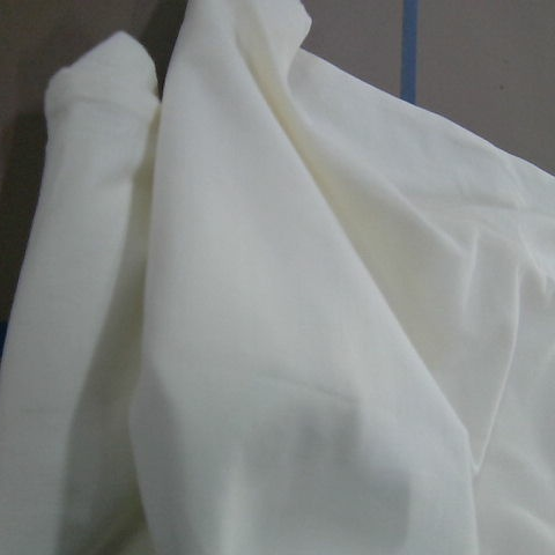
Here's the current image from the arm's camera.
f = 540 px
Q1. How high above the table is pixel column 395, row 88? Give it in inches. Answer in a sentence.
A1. Relative to the table, the height of pixel column 395, row 88 is 0.0 inches.

